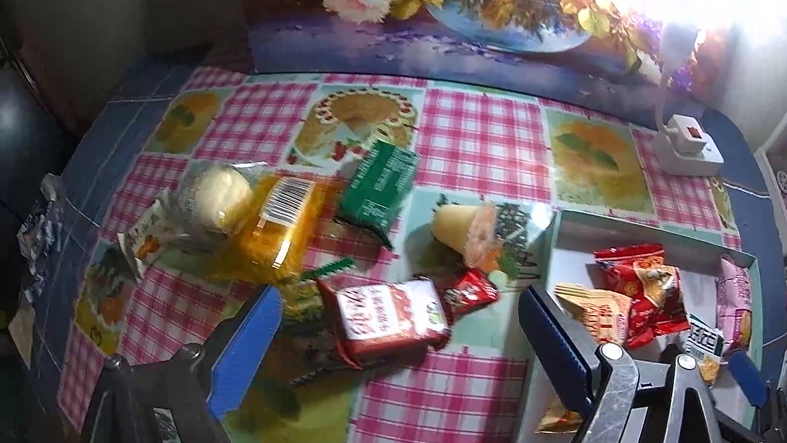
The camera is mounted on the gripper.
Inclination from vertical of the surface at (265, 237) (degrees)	74°
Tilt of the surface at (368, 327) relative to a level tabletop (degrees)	30°
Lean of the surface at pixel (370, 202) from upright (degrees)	87°
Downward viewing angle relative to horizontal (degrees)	64°
